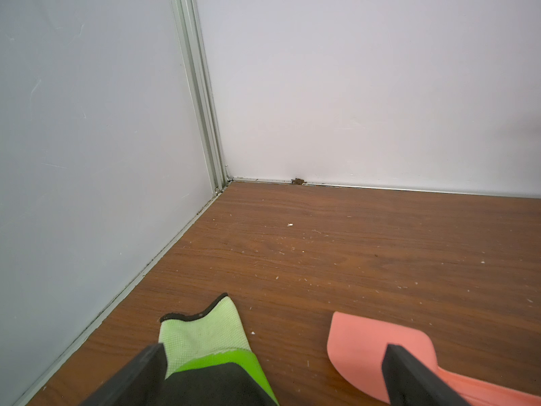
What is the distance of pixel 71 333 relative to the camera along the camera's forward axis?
0.269 meters

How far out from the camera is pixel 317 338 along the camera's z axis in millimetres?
205

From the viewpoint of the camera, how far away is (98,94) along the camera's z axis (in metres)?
0.297

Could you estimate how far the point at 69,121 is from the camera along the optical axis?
0.268 m

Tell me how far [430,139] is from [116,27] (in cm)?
51.5

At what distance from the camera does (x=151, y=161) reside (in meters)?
0.383

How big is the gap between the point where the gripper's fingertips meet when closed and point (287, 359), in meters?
0.123

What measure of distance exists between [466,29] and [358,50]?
0.145 meters

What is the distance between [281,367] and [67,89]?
35.5cm

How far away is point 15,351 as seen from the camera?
0.725ft

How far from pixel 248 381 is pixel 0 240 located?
0.264 metres

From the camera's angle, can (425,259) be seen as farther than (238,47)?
No

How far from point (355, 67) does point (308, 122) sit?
4.51 inches

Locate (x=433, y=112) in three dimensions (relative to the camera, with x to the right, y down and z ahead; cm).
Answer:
(28.0, -14.4, 40.3)

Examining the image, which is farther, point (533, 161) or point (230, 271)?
point (533, 161)

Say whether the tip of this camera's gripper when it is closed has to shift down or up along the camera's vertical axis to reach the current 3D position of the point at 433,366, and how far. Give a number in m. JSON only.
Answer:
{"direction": "down", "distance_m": 0.047}

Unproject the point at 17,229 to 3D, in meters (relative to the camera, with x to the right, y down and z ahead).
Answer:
(-0.254, 0.025, 0.225)

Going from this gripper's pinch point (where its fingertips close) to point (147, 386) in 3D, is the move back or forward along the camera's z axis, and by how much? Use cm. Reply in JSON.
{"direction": "back", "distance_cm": 1.7}

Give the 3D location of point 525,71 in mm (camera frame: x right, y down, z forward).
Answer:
(372, -180, 349)

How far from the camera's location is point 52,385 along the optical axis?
0.629ft

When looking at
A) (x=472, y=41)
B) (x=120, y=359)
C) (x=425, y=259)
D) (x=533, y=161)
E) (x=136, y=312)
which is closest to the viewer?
(x=120, y=359)

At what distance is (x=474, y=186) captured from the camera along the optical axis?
0.420 metres

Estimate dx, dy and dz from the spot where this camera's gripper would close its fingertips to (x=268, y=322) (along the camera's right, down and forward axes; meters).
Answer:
(-0.001, 0.056, 0.131)

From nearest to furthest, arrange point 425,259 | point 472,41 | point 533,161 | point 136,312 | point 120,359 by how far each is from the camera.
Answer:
point 120,359
point 136,312
point 425,259
point 472,41
point 533,161

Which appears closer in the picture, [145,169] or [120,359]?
[120,359]

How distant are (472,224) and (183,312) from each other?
1.333 ft

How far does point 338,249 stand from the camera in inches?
12.01
